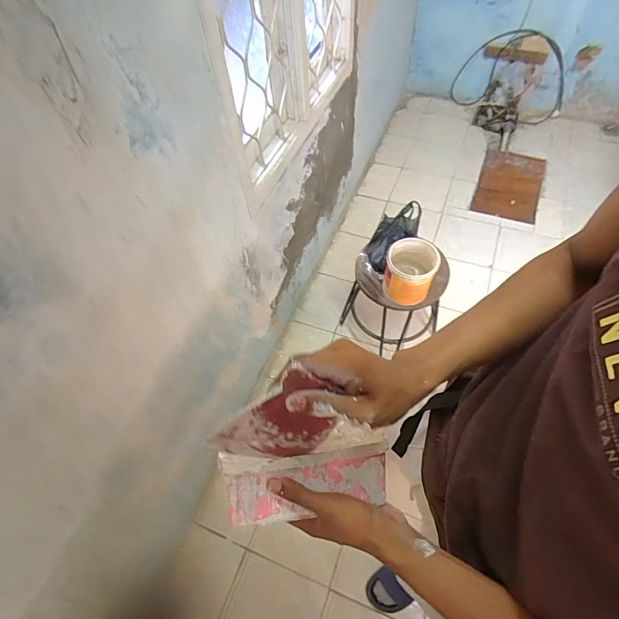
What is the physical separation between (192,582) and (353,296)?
3.869ft

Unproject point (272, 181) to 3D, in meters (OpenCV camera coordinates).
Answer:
(-0.115, -0.392, 1.186)

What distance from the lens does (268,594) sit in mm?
1200

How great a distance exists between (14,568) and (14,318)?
493 millimetres

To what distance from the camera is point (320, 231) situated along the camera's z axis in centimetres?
181.7

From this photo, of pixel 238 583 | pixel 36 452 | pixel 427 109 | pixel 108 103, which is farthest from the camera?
pixel 427 109

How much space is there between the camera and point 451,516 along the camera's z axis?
1.345ft

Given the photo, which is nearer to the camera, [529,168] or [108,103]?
[108,103]

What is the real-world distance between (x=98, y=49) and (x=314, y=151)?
971 millimetres

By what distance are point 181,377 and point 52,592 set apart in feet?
1.706

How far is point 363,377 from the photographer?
316 mm

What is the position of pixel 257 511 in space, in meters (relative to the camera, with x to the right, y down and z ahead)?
(-0.053, 0.205, 0.387)

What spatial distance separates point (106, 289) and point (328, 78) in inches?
47.13

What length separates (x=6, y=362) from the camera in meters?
0.568

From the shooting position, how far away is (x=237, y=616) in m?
1.159

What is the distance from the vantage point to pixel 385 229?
51.94 inches

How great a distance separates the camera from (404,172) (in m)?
2.236

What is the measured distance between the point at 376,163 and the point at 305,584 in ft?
6.855

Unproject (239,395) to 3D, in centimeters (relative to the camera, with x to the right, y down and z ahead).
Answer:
(-26.2, 32.2, 142.8)

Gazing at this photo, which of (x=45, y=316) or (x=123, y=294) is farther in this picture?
(x=123, y=294)

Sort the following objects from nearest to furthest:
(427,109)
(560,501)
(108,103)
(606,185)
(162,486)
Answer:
(560,501)
(108,103)
(162,486)
(606,185)
(427,109)

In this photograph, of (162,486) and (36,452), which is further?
(162,486)

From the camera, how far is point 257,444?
1.120 feet
